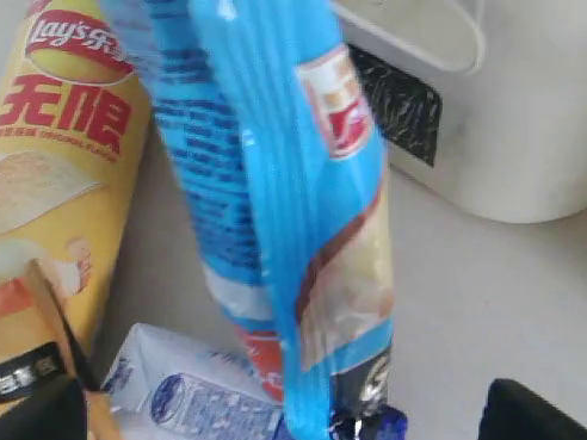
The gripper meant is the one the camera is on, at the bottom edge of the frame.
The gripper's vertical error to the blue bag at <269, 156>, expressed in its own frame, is 0.05 meters up.
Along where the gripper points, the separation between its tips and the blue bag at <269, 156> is 0.01 meters.
